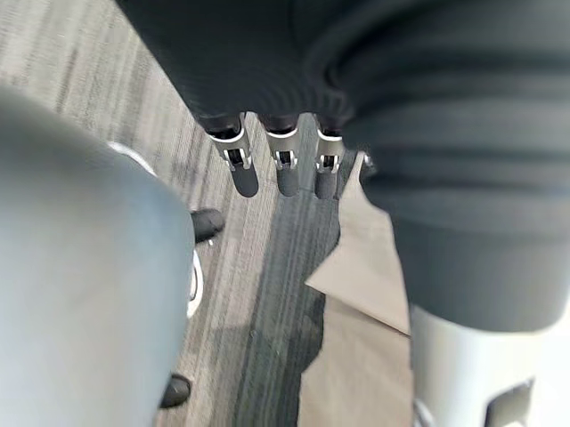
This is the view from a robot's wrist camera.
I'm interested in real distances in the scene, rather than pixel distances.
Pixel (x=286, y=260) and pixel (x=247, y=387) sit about 0.299 m from each other.
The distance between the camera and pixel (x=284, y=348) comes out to 0.645 m.
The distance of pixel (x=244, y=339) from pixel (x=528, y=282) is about 0.631 m.
